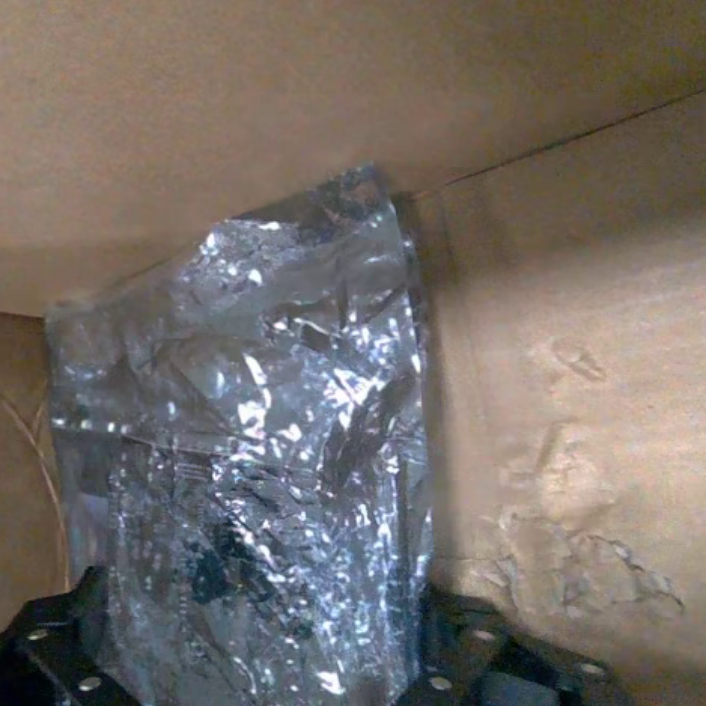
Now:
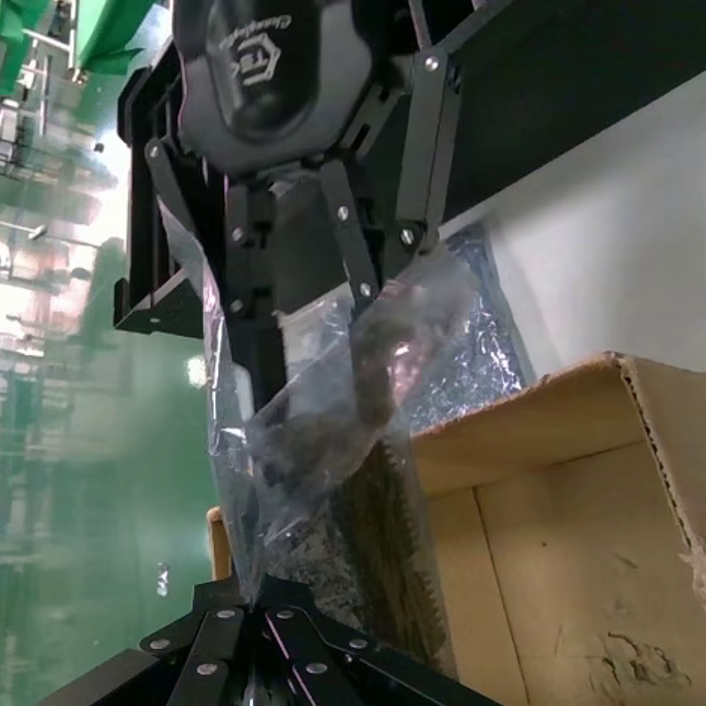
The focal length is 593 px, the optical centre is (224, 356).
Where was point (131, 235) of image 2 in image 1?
out of view
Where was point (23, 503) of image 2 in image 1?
out of view
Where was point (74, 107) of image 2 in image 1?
out of view
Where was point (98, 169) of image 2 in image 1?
out of view
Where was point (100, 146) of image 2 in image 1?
out of view
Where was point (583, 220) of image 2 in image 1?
out of view
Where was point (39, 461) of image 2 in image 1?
out of view
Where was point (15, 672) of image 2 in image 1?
out of view
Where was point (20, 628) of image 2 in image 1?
out of view
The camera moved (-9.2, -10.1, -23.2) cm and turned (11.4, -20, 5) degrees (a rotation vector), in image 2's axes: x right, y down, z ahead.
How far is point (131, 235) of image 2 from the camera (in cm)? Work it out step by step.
Match in image 1: out of view, so can't triangulate
Depth by eye: about 70.4 cm
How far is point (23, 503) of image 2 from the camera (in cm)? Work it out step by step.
Match in image 1: out of view, so can't triangulate
Depth by eye: about 471.9 cm
